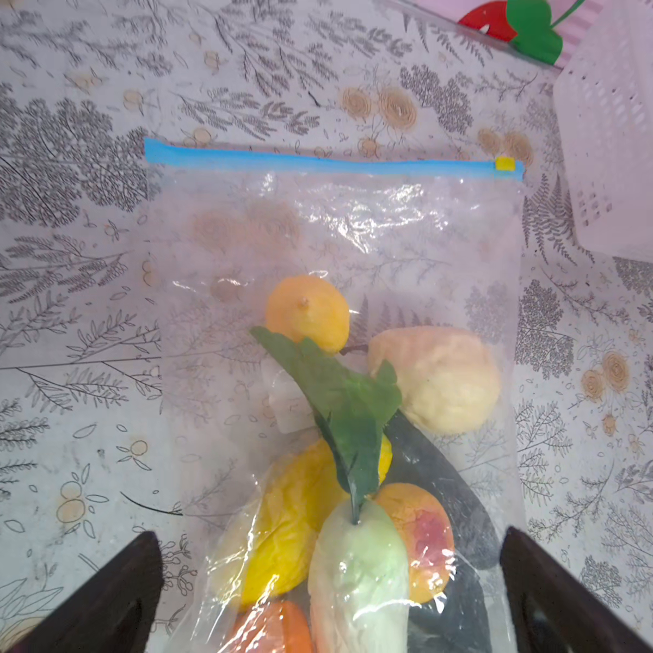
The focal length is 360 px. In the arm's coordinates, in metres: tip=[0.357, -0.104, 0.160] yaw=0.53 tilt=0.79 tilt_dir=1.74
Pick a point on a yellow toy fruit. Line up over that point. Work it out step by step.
Yellow toy fruit: pixel (308, 311)
Where the gripper would land: (256, 496)
Gap right in the image ≈ 0.020 m
Gap up in the image ≈ 0.095 m
Image right, in the arm's axes = (cos(yaw), sin(yaw)) = (cos(0.53), sin(0.53)) = (0.863, 0.506)
Image up, in the arm's axes = (-sin(yaw), cos(yaw)) = (-0.506, 0.863)
Move = gap right × image right + gap up × image up = 0.020 × (0.863, 0.506) + 0.095 × (-0.506, 0.863) = (-0.031, 0.092) m
New position = tip + move = (0.357, -0.104) + (-0.031, 0.092) = (0.326, -0.012) m
Length of the move = √((-0.031)² + 0.092²) = 0.097 m
Lined up before the move (within 0.02 m)? 0.097 ≥ 0.02, so no
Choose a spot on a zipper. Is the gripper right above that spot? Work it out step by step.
Zipper: pixel (182, 157)
Where the gripper would land: (256, 496)
Gap right in the image ≈ -0.058 m
Gap up in the image ≈ 0.195 m
Image right, in the arm's axes = (cos(yaw), sin(yaw)) = (cos(0.53), sin(0.53)) = (0.863, 0.506)
Image up, in the arm's axes = (-sin(yaw), cos(yaw)) = (-0.506, 0.863)
Move = gap right × image right + gap up × image up = -0.058 × (0.863, 0.506) + 0.195 × (-0.506, 0.863) = (-0.149, 0.139) m
New position = tip + move = (0.357, -0.104) + (-0.149, 0.139) = (0.208, 0.035) m
Length of the move = √((-0.149)² + 0.139²) = 0.204 m
Lined up (within 0.02 m)? 0.204 ≥ 0.02, so no
